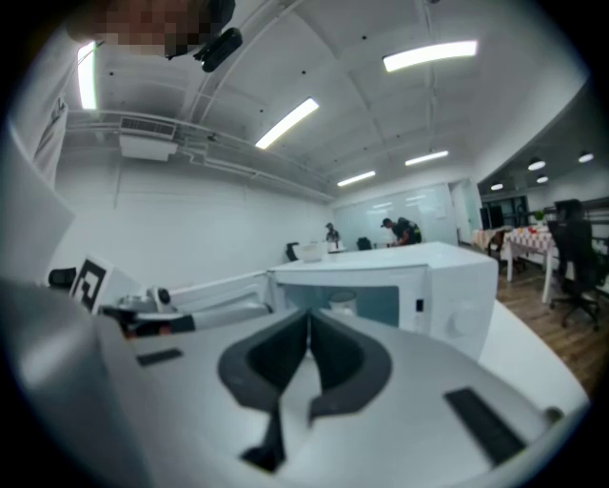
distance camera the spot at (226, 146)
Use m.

2.43 m

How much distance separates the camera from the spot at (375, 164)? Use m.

4.65 m

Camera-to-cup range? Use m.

0.34 m

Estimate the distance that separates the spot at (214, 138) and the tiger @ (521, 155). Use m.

I can't find the tiger in this picture.

